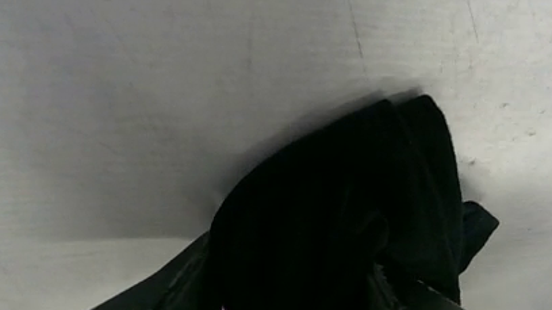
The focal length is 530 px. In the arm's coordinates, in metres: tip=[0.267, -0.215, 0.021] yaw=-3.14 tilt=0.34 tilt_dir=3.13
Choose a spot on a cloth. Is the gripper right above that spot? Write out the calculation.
Cloth: at (363, 192)
Spot straight below the gripper: (290, 240)
Error right in the picture ~ 0.018 m
Error up in the picture ~ 0.020 m
Picture right, in the arm's axes = (cos(yaw), sin(yaw)) = (cos(-3.14), sin(-3.14)) = (-1.000, -0.002)
Picture up, in the arm's axes = (-sin(yaw), cos(yaw)) = (0.002, -1.000)
Move = error right * picture right + error up * picture up = 0.018 * (-1.000, -0.002) + 0.020 * (0.002, -1.000) = (-0.018, -0.020) m
New position = tip + move = (0.267, -0.215) + (-0.018, -0.020) = (0.249, -0.235) m
Distance to move = sqrt((-0.018)**2 + (-0.020)**2) = 0.027 m
Lined up (within 0.02 m)? 0.027 >= 0.02, so no
